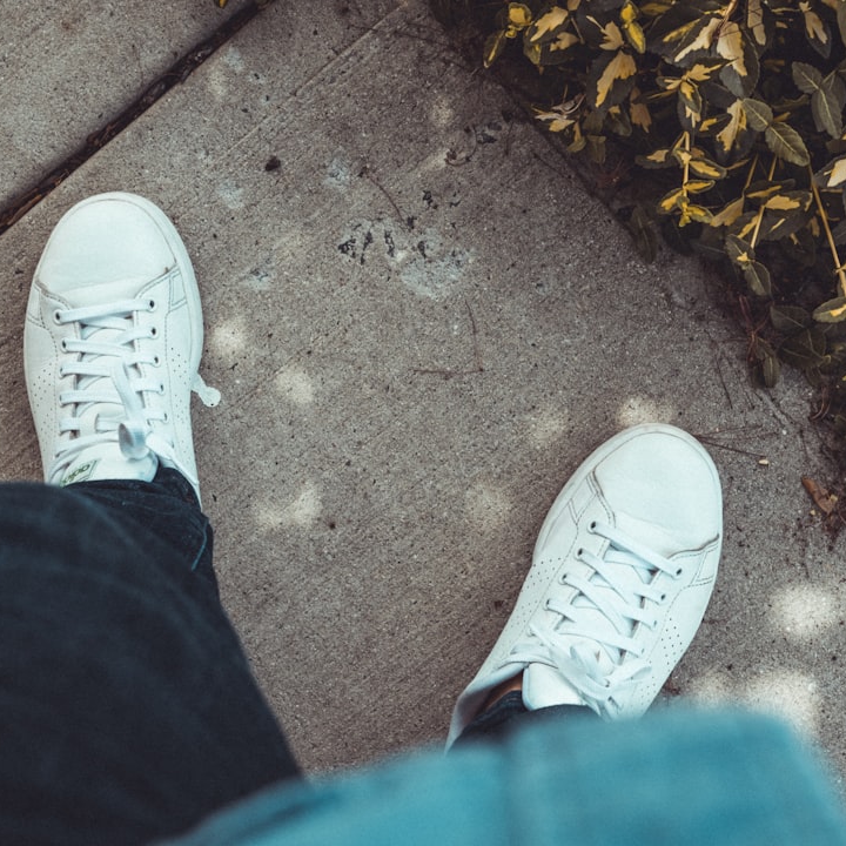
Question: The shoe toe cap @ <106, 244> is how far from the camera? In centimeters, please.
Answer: approx. 72.0 centimeters

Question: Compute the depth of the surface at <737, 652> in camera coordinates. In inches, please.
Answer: approx. 29.1 inches

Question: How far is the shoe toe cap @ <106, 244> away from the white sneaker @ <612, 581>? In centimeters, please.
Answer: approx. 39.9 centimeters

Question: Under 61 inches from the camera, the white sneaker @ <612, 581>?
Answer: yes

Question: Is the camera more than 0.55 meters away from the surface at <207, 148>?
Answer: yes

